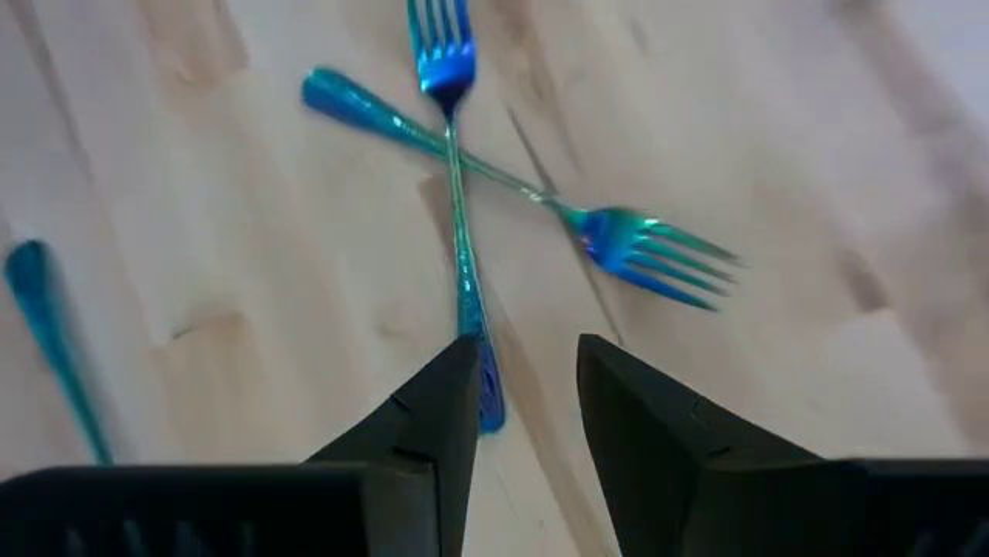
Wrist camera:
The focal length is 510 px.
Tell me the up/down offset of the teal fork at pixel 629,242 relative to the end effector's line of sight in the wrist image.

0.4 centimeters up

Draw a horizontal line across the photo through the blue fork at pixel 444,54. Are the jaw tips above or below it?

below

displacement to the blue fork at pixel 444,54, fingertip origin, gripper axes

2.9 centimeters to the left; 6.7 centimeters up; 11.5 centimeters forward

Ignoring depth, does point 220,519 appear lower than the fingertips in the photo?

yes

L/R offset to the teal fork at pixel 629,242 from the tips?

3.8 centimeters to the right

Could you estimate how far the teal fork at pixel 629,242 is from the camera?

17.9 centimeters

